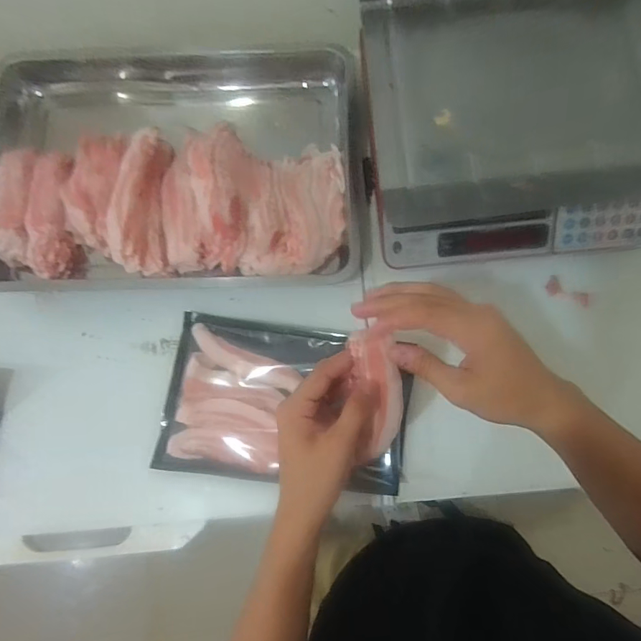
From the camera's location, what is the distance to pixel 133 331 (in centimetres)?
60.9

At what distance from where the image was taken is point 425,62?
570 mm

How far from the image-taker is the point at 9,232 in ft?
2.055

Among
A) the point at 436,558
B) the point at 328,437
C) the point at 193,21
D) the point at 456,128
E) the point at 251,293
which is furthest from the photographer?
the point at 193,21

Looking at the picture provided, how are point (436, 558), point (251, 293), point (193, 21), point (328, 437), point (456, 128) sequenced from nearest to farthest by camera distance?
1. point (328, 437)
2. point (436, 558)
3. point (456, 128)
4. point (251, 293)
5. point (193, 21)

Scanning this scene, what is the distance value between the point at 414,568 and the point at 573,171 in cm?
48.4

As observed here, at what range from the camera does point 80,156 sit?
652 millimetres

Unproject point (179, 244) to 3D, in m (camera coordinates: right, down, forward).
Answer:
(-0.177, -0.091, 0.614)

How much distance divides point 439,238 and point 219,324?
30.0 cm

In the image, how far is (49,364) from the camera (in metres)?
0.608

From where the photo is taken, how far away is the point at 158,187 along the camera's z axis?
64.3 centimetres

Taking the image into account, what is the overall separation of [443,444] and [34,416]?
1.713 feet

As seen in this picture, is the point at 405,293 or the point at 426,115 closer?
the point at 405,293

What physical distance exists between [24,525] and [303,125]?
64.7 centimetres

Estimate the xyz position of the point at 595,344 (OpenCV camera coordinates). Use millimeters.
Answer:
(361, 33, 552)

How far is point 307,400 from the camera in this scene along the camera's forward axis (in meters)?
0.363

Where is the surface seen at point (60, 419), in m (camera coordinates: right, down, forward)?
(-0.328, 0.132, 0.594)

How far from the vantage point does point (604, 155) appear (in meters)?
0.510

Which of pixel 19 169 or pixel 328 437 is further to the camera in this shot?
pixel 19 169

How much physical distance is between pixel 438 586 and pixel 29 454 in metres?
0.530

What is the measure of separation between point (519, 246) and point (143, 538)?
1.968ft

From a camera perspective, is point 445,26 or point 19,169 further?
point 19,169

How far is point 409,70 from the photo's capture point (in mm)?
567
